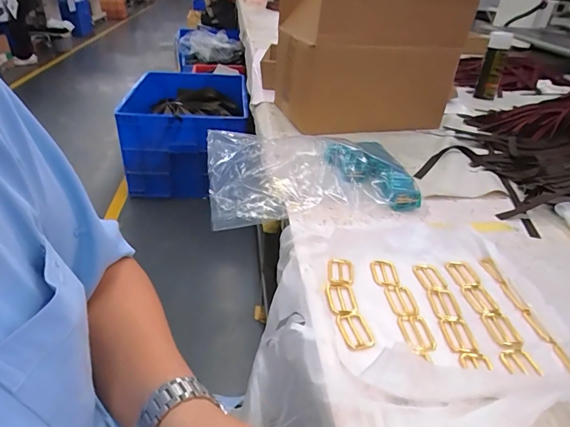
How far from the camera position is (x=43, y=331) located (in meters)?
0.20

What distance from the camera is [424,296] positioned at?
0.47 metres

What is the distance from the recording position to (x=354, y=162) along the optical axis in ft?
2.25

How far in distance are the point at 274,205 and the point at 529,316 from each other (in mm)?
368

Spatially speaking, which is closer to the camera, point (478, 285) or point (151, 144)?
point (478, 285)

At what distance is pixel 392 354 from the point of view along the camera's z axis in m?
0.33

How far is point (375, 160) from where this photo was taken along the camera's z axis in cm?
69.8

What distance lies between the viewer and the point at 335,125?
1066 mm

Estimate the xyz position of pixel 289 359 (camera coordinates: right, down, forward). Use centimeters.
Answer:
(0.5, 14.8, 39.7)

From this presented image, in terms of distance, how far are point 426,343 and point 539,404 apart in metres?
0.11

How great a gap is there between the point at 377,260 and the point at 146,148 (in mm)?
1762

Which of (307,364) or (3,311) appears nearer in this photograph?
(3,311)

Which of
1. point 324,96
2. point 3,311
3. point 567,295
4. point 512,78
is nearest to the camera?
point 3,311

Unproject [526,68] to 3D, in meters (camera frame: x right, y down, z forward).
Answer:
(0.902, -0.542, 1.469)

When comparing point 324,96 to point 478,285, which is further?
point 324,96

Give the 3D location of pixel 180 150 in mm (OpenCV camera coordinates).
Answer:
(-535, -322, 2013)

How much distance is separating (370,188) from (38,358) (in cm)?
55.0

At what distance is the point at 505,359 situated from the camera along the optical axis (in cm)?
40.0

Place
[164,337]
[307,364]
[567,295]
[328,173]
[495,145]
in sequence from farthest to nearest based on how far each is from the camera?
[495,145] → [328,173] → [567,295] → [307,364] → [164,337]

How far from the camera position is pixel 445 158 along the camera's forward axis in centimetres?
82.3

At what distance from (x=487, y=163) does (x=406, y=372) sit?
62.0 cm

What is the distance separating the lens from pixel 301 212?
23.78 inches

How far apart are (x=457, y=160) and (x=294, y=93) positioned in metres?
0.45
